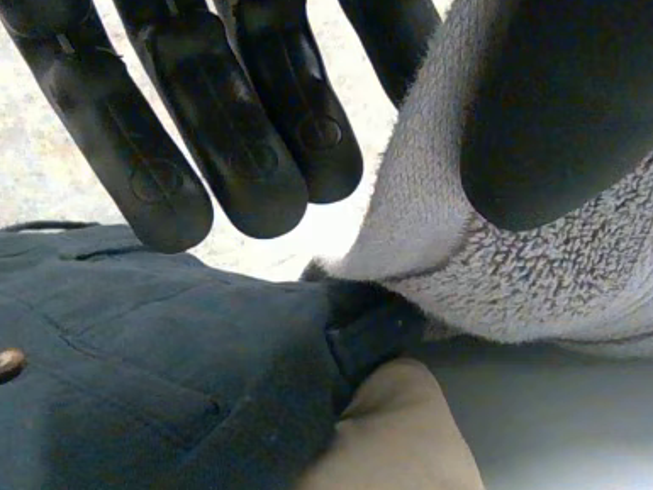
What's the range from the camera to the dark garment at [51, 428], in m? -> 0.150 meters from the camera.
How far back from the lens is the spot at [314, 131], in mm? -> Around 132 millimeters.
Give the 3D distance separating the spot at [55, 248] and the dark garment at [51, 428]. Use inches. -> Straight line: 6.3 inches.
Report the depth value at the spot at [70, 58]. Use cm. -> Approximately 11.6 centimeters.
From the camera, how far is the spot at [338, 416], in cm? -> That's 17.9 centimeters.
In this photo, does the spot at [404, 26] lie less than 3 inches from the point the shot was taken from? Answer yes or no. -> No
